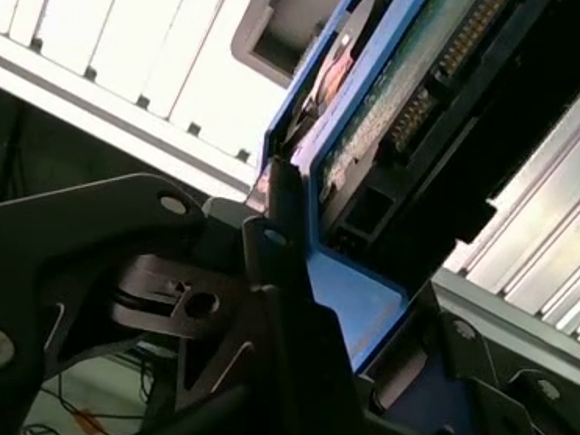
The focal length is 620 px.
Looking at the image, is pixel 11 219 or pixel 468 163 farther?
pixel 468 163

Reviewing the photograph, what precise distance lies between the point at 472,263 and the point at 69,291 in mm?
438

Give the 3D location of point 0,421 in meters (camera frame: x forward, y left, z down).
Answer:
(0.065, 0.032, 0.022)

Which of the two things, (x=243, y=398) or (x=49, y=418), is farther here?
(x=49, y=418)

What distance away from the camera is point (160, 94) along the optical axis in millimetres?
444

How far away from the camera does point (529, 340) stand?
52.1 centimetres

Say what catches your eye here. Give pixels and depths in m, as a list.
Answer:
- blue-railed disk [444, 39]: 0.118 m

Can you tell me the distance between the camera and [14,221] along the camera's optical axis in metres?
0.089

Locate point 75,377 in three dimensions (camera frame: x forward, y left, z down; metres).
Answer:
(1.438, 0.508, 0.380)

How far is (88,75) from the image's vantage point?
0.442 m

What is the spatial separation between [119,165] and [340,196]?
4.170 ft

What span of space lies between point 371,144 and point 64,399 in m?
1.522

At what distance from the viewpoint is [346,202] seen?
130mm

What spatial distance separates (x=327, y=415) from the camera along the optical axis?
77 millimetres

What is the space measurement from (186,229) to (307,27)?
1.076ft

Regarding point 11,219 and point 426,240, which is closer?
point 11,219

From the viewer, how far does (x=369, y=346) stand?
136mm

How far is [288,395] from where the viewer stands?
7.7cm
